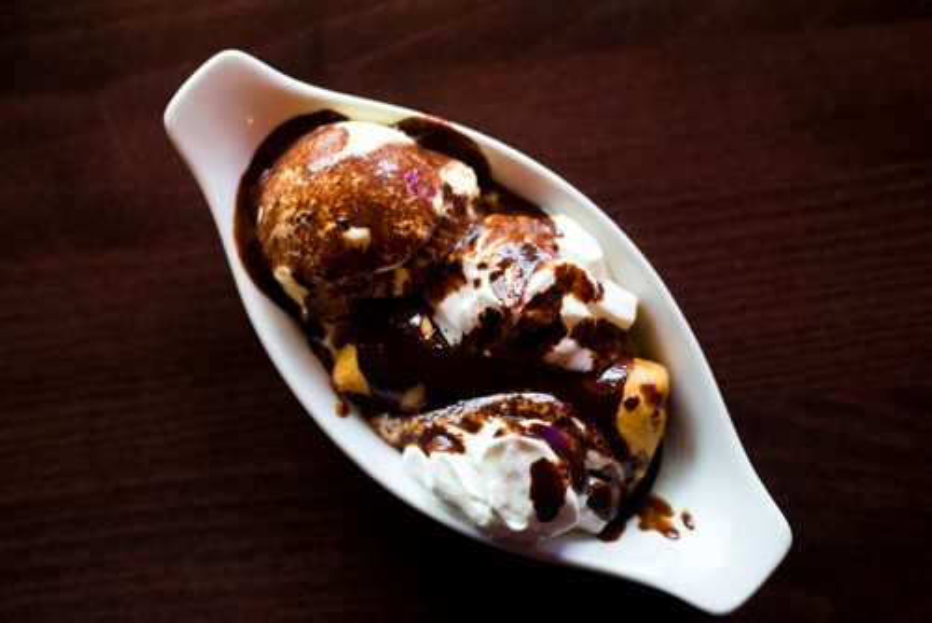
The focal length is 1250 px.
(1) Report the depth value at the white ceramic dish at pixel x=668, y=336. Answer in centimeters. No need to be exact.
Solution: Roughly 39 centimeters.
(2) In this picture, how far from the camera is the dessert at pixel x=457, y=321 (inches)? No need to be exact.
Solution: Roughly 15 inches.
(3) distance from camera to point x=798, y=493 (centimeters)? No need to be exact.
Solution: Roughly 43 centimeters.
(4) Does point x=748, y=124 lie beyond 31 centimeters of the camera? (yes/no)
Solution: Yes.
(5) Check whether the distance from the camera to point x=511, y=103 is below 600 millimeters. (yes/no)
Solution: Yes.
